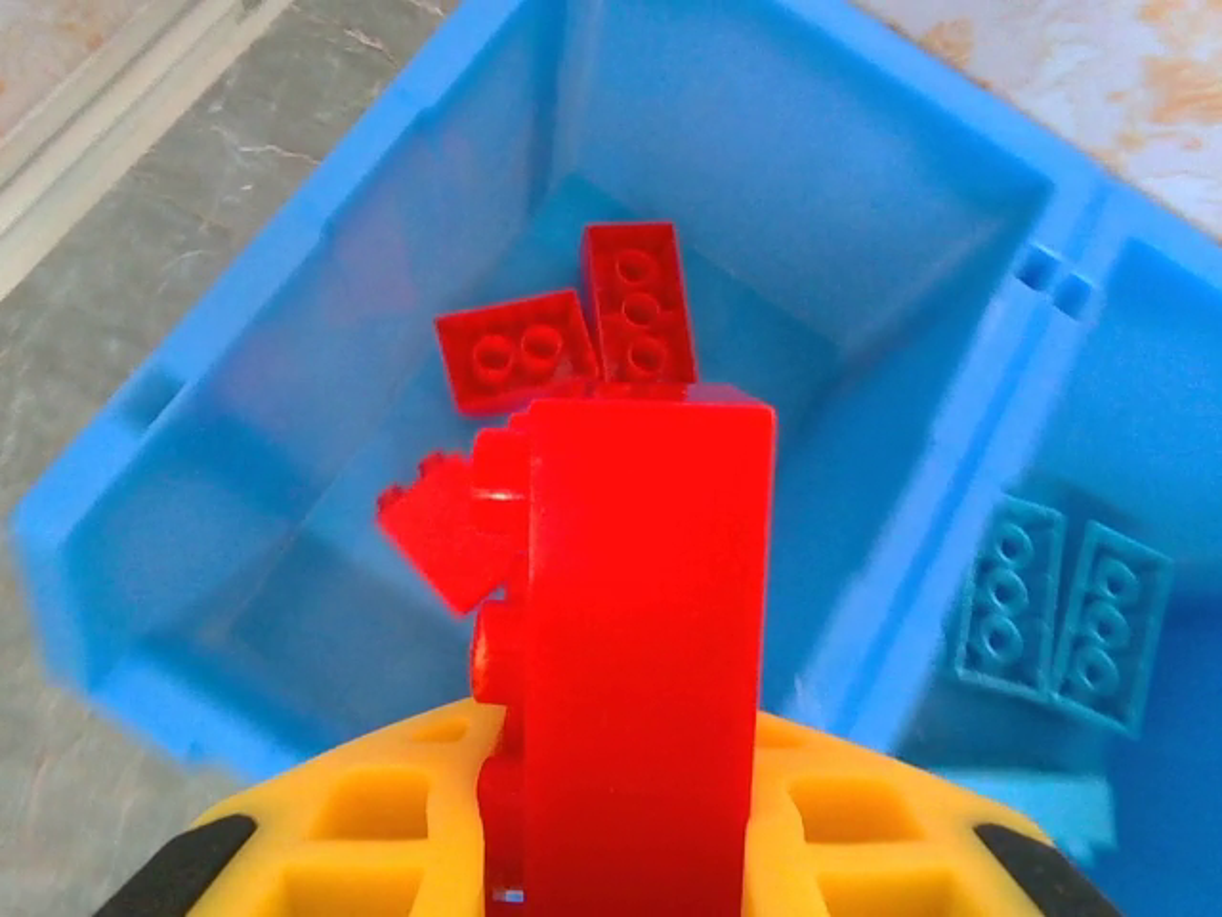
<question>To centre the blue brick at x=1121, y=577 in the shot, which way should the camera pan, right or left?</question>
<answer>right</answer>
<question>Does a band rising from the image's bottom edge touch the blue brick at x=1121, y=577 before it touches the small red lego at x=631, y=258?</question>
<answer>yes</answer>
<question>To slide the blue brick at x=1121, y=577 toward the centre of the photo, which side of it should I push, left or right?</question>
<answer>right</answer>
